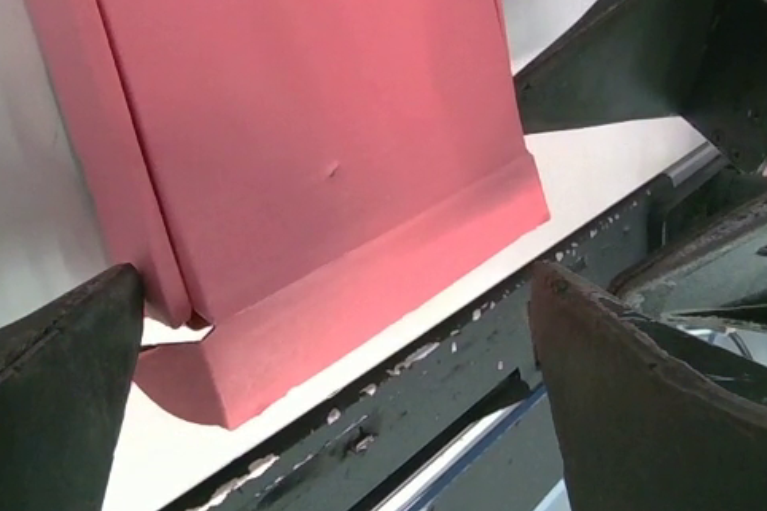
gap between jaw tips and the pink paper box located at (x=276, y=43)?
A. 2.8 cm
B. 5.3 cm
C. 0.7 cm
D. 1.4 cm
=> B
